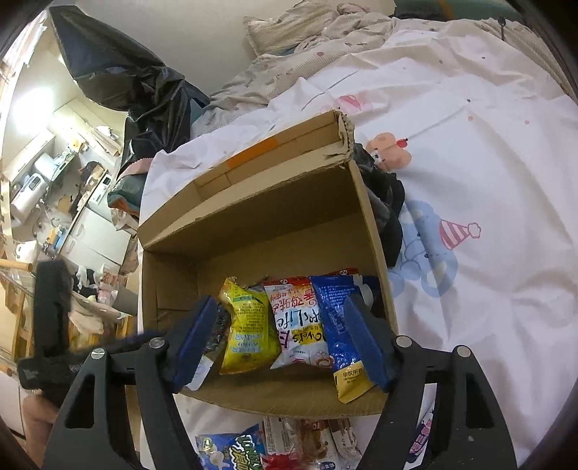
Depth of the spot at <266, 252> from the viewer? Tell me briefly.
Relative to the camera, the spot at <266, 252> sits at a depth of 282 millimetres.

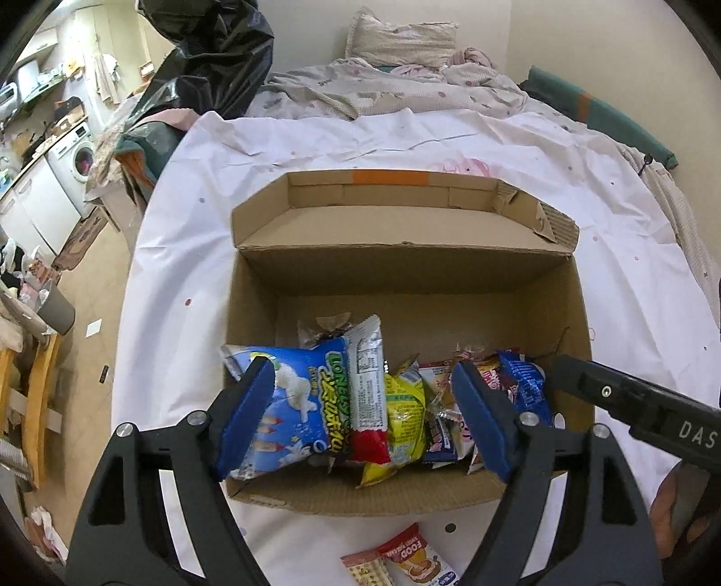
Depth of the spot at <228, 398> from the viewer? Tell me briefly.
Relative to the camera, the spot at <228, 398> sits at a depth of 83 millimetres.

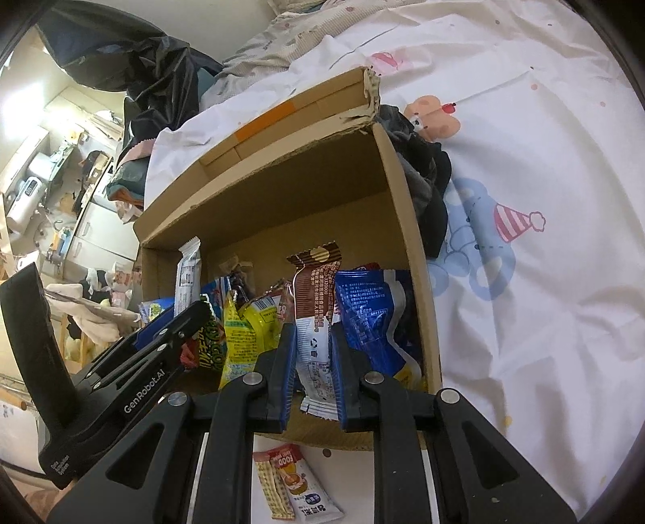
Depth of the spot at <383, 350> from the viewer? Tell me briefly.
Relative to the camera, the spot at <383, 350> sits at a depth of 143 millimetres.

